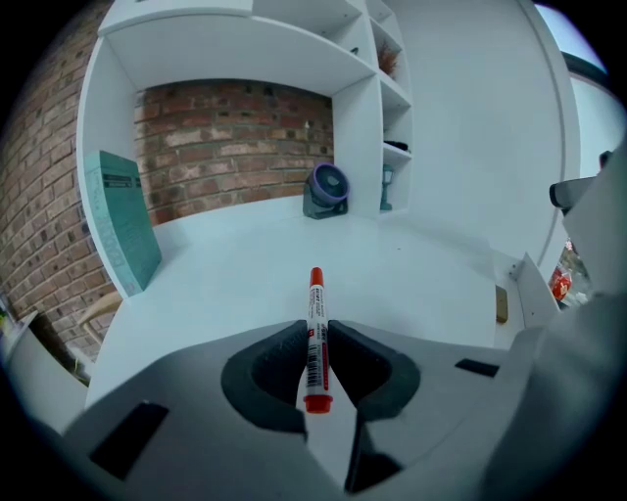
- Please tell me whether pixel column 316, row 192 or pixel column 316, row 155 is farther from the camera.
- Pixel column 316, row 155.
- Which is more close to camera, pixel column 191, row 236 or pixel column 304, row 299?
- Pixel column 304, row 299.
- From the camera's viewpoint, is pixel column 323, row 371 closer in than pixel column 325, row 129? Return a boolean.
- True
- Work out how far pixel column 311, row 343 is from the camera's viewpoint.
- 0.094 m.
